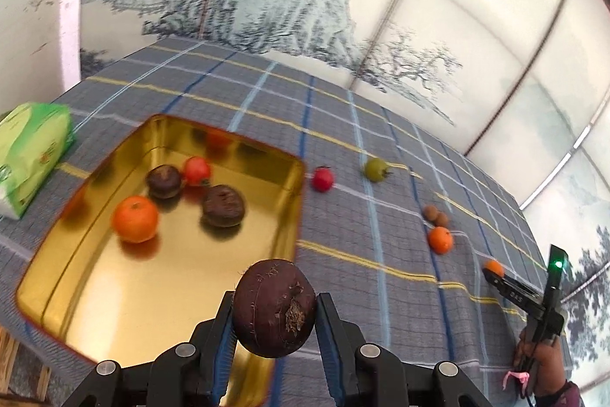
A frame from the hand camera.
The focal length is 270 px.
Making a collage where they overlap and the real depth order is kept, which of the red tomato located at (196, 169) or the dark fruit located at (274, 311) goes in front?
The dark fruit

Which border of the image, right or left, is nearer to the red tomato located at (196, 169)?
Left

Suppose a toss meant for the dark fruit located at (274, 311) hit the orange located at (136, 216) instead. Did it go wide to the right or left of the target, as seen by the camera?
Left

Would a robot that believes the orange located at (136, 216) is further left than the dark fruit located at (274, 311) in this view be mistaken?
No

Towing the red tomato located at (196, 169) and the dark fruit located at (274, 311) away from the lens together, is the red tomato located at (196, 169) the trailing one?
No

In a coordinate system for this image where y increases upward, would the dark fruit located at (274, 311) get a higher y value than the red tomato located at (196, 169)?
No

